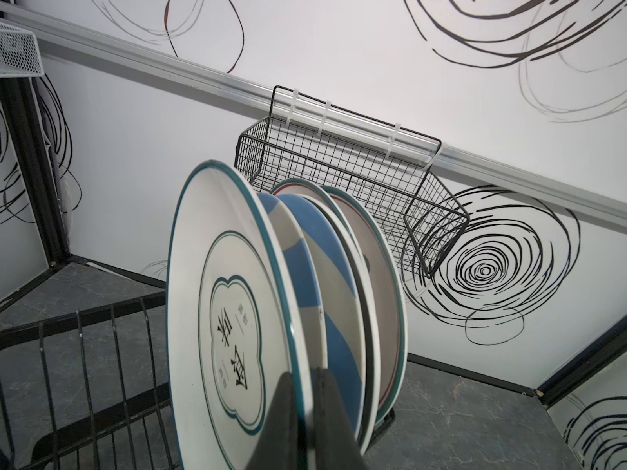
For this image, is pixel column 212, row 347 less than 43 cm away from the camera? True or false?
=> True.
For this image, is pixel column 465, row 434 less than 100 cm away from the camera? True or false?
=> True.
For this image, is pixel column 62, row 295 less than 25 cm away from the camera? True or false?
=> False.
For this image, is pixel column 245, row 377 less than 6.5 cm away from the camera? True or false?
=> False.
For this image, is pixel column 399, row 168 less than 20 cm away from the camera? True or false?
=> False.
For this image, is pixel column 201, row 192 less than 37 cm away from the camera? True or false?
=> True.
